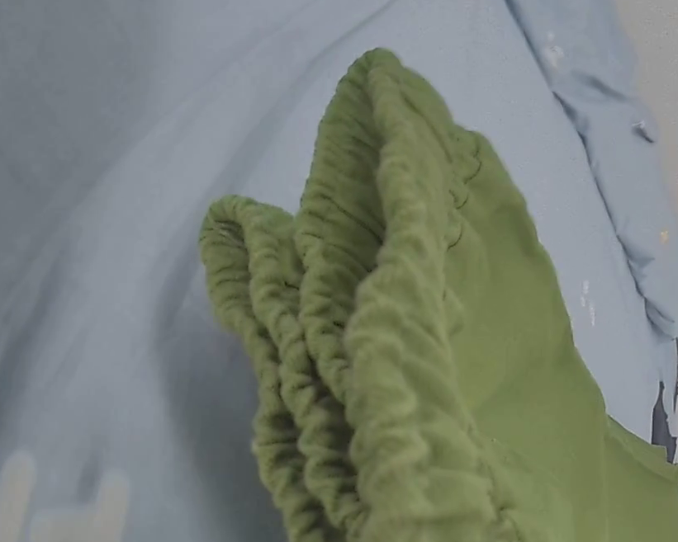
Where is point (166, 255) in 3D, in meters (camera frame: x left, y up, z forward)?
(0.044, 0.005, 0.112)

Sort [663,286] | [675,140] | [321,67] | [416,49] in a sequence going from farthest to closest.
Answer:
1. [675,140]
2. [663,286]
3. [416,49]
4. [321,67]

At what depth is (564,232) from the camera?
354mm

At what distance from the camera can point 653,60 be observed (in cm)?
115.2

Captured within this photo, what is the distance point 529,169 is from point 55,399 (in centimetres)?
33.1

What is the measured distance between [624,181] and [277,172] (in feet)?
1.82

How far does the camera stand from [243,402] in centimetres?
11.5

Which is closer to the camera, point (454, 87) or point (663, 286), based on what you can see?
point (454, 87)

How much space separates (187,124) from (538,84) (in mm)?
389

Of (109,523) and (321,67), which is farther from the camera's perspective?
(321,67)

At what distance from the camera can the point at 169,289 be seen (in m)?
0.11

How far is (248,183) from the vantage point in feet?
0.45

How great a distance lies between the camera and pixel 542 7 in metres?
0.41

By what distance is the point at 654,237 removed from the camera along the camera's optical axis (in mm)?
564

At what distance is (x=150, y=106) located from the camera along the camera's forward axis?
0.12 meters

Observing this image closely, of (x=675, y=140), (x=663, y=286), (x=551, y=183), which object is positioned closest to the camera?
(x=551, y=183)

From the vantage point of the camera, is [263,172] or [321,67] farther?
[321,67]

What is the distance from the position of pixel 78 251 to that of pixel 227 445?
60mm

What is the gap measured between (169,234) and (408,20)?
0.20m

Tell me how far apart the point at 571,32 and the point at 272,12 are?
0.42 m

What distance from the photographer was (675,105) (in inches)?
47.37

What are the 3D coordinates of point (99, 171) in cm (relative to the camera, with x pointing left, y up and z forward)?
(5.9, 2.6, 10.5)

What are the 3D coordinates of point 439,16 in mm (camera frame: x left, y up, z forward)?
(-57, 168, 265)
